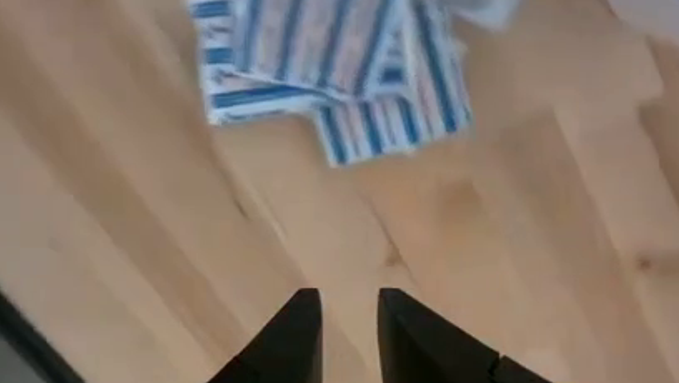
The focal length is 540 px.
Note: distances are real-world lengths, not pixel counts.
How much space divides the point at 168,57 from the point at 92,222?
0.088 meters

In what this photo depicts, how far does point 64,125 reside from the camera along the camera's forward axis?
23.8cm

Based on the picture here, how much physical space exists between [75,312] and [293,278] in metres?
0.116

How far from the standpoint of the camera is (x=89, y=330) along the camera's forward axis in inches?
10.73

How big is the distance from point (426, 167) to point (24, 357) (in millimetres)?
233

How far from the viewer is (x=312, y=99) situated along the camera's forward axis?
226mm

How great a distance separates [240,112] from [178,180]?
47 mm

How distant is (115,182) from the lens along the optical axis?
0.809 ft

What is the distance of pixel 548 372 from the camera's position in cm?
28.1

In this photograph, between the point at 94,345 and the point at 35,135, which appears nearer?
the point at 35,135

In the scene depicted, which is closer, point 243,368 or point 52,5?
point 243,368

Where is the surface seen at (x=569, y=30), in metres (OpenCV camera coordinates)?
(0.092, -0.064, 0.227)

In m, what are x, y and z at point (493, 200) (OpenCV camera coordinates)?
(0.069, 0.004, 0.251)

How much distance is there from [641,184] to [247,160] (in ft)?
0.579

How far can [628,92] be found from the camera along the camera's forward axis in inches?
9.26

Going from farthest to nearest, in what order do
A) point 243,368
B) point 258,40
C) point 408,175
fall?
1. point 408,175
2. point 258,40
3. point 243,368

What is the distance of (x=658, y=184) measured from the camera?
248mm

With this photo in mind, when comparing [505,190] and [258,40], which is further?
[505,190]

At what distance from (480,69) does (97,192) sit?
180 mm

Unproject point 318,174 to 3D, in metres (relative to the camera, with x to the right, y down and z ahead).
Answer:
(-0.010, -0.008, 0.246)

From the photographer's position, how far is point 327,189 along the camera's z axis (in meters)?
0.248

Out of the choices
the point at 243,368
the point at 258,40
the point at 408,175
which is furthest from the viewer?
the point at 408,175

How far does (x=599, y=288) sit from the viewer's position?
265mm
